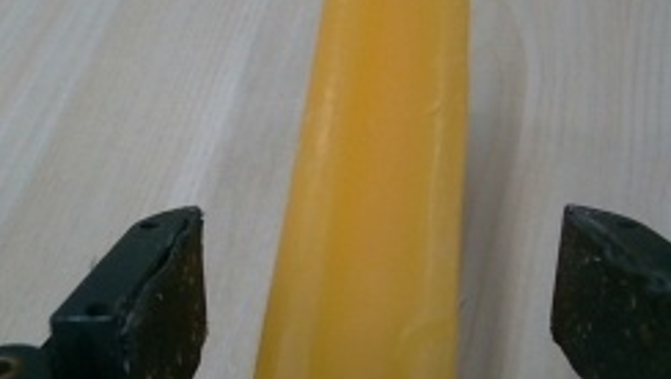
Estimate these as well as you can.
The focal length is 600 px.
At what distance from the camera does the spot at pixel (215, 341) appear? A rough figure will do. around 16 centimeters
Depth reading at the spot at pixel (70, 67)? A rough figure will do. around 20 centimeters
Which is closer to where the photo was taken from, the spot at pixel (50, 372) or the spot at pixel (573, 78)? the spot at pixel (50, 372)
